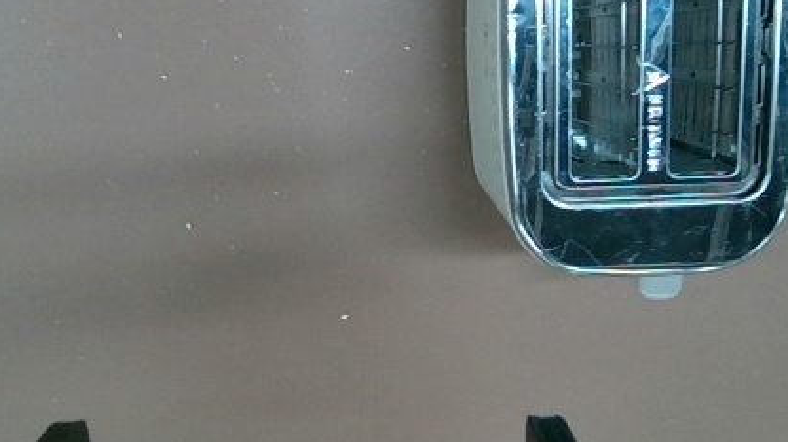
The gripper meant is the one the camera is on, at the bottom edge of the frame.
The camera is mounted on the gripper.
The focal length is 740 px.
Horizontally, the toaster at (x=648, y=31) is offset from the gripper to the right.
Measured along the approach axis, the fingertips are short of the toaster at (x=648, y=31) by 0.220 metres.
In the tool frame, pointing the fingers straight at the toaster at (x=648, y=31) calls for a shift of 0.160 metres to the right and 0.102 metres up.
